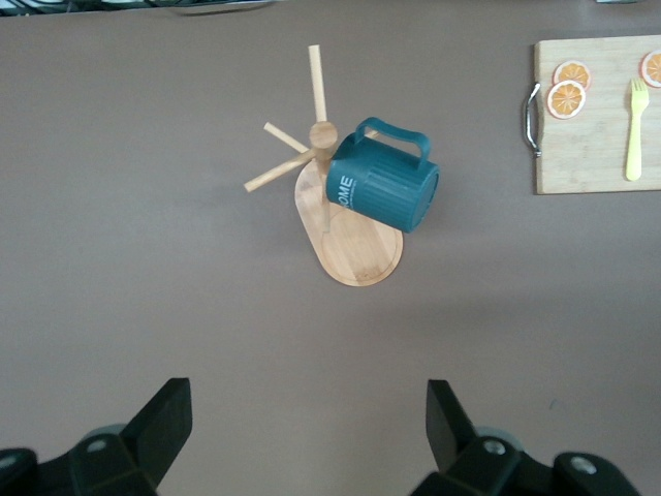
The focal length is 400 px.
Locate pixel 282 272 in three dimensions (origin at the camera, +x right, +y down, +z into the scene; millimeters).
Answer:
(-83, 32, 650)

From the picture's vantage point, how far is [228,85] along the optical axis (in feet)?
2.08

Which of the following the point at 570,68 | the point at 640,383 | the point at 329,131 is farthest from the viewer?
the point at 640,383

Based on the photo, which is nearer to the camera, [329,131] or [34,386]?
[329,131]

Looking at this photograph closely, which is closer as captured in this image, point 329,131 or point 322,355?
point 329,131

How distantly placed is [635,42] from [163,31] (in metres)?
0.74

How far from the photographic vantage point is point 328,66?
0.63m

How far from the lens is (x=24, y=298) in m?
0.65

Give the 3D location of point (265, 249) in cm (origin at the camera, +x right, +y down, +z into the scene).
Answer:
(-10.9, -0.5, 64.8)

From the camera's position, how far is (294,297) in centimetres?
65.3

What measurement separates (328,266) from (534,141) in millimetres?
385

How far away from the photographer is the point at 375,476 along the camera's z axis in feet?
2.20

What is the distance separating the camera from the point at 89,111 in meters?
0.63

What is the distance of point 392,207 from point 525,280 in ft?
1.24

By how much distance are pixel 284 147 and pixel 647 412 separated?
0.75m

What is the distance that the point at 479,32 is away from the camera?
63.2 centimetres

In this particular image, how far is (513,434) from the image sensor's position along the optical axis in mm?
670

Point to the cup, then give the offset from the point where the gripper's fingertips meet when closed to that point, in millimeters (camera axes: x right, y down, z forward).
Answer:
(382, 188), offset (58, -124, 227)
